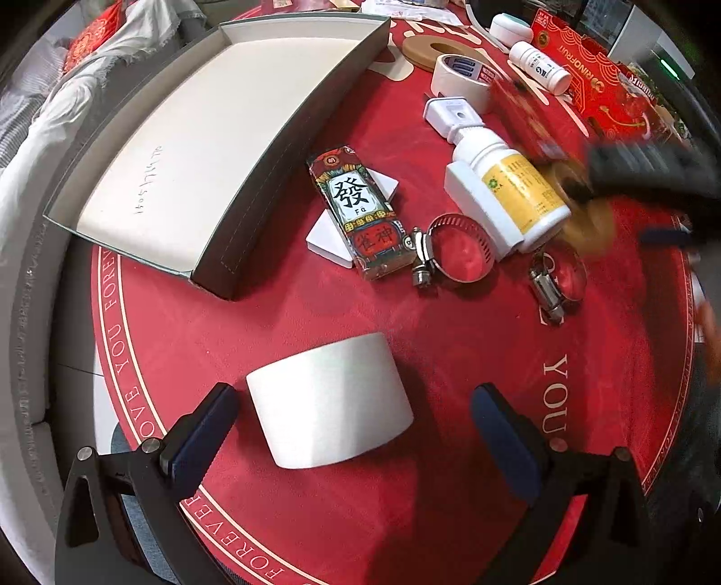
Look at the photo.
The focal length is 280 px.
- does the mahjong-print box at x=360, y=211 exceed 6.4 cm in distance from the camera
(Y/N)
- Y.
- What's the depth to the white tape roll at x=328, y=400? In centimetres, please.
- The camera is 7.7 cm from the white tape roll at x=328, y=400.
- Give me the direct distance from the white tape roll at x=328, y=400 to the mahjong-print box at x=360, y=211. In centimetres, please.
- Close to 7.3 cm.
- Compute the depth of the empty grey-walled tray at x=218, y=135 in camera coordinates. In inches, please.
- The empty grey-walled tray at x=218, y=135 sits about 5.6 in away.
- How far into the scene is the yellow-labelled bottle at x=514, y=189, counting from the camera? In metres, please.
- The yellow-labelled bottle at x=514, y=189 sits about 0.102 m away.
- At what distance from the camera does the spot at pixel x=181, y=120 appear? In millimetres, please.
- 150 mm.
